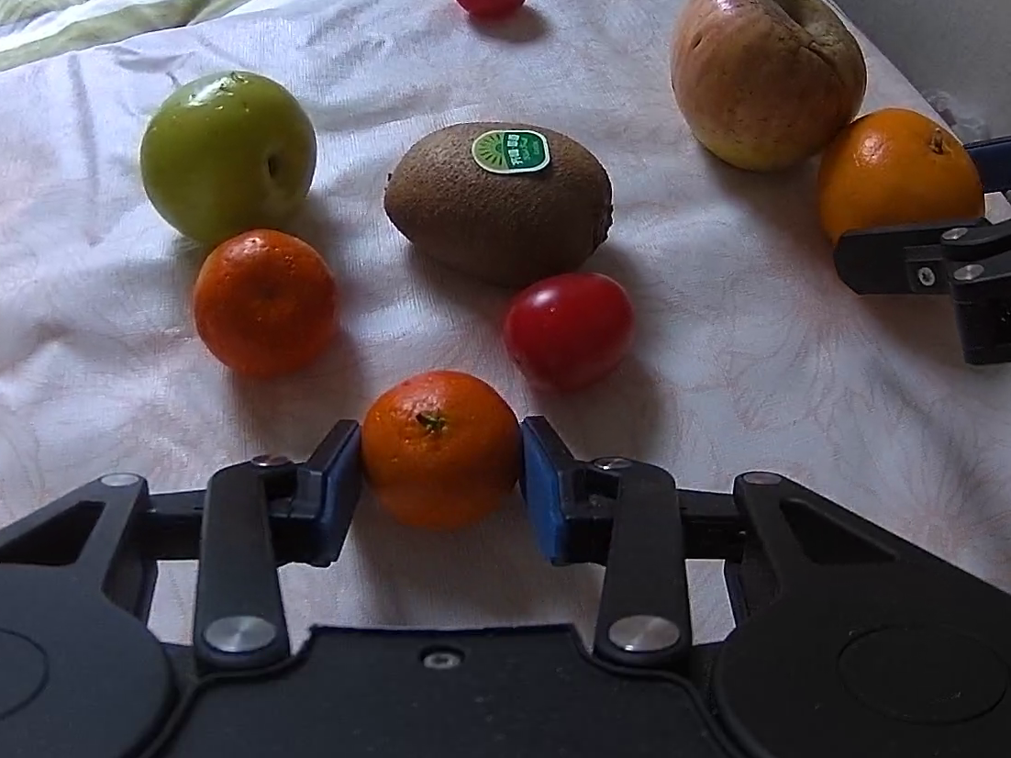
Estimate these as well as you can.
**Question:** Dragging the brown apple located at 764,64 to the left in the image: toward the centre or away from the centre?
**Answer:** toward the centre

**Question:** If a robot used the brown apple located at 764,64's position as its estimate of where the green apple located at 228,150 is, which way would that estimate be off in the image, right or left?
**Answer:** right

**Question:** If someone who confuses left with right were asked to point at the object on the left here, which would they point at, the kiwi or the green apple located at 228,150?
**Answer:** the kiwi

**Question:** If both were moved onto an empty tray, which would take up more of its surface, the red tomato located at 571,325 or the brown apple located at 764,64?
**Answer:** the brown apple

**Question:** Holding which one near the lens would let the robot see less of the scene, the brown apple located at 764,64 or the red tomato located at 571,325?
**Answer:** the brown apple

